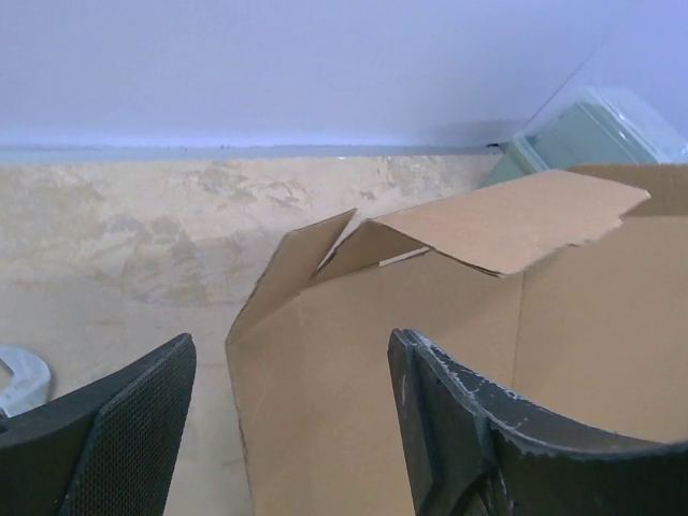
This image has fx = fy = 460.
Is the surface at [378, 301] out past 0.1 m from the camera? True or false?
true
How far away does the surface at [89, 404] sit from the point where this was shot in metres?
0.085 m
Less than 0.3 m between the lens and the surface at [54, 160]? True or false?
false
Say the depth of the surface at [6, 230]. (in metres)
0.363 m
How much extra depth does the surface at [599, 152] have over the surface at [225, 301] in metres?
0.182 m
